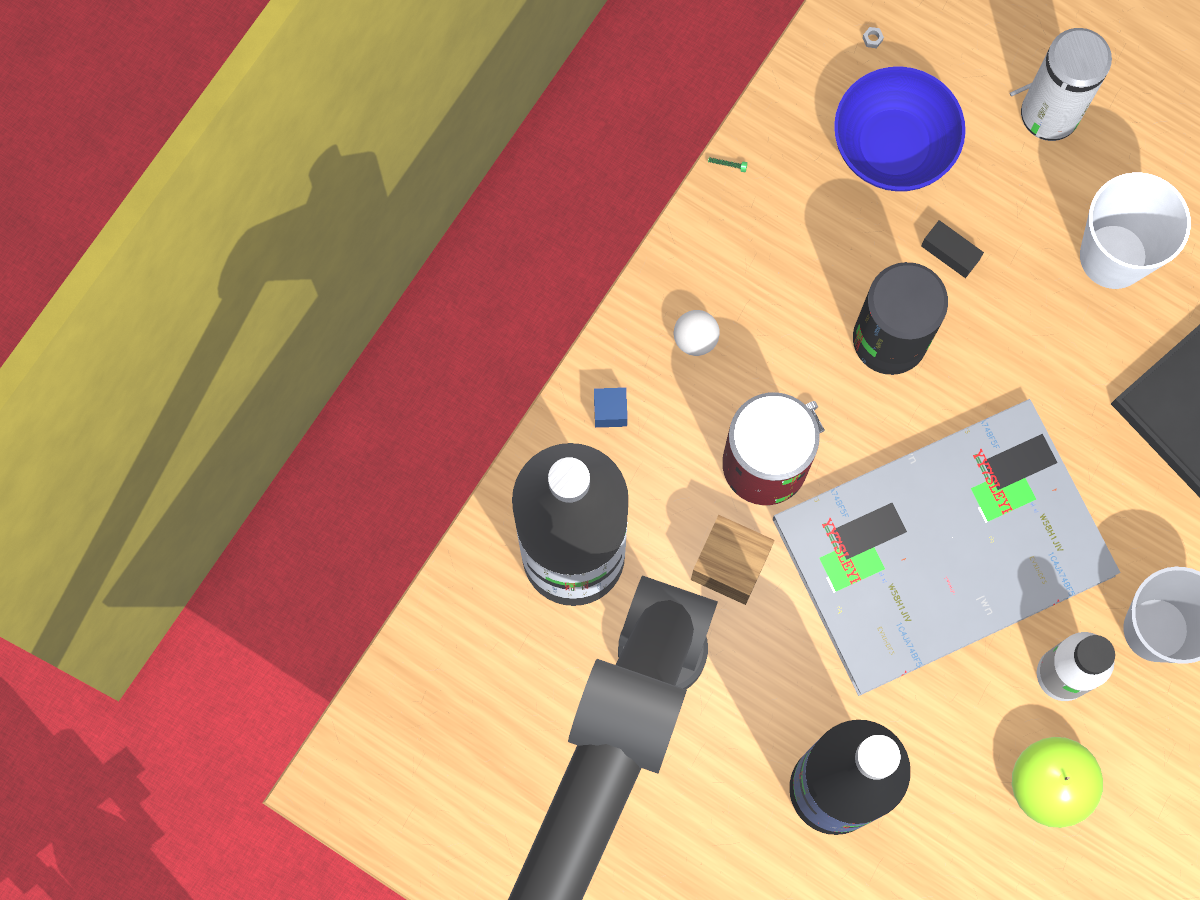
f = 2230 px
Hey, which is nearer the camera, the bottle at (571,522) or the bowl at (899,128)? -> The bottle.
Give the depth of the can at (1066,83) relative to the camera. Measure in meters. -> 1.86 m.
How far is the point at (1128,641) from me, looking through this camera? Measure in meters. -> 1.88 m.
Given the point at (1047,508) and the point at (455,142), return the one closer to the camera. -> The point at (1047,508).
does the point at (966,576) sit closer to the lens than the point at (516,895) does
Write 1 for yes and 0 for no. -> 0
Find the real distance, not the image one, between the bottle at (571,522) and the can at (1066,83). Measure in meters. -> 0.59 m.
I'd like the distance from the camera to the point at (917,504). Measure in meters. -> 1.89 m.
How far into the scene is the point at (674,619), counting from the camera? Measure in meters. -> 1.64 m.
